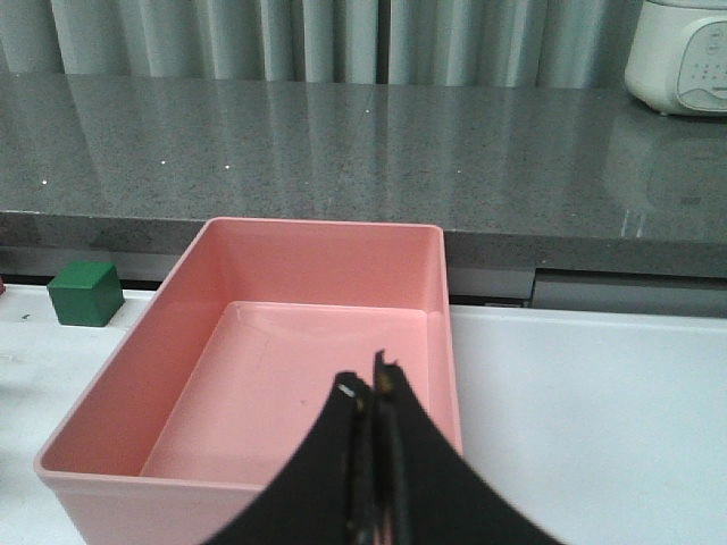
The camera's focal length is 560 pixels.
Q1. For this image, determine the depth of the surface at [428, 242]. Report lengths in m. Leave out the unit.
A1. 0.56

Q2. quick check: the surface at [92, 430] or the surface at [91, 241] closer to cam?
A2. surface at [92, 430]

Q3. What's the depth to the surface at [658, 243] in m? Leave out the unit.
A3. 0.56

Q4. Between the surface at [428, 242] and the surface at [91, 241], what's the distance in m? Leave out the unit.
A4. 0.37

Q5. Let me know the depth of the surface at [318, 159]. Report lengths in m. Leave out the unit.
A5. 0.76

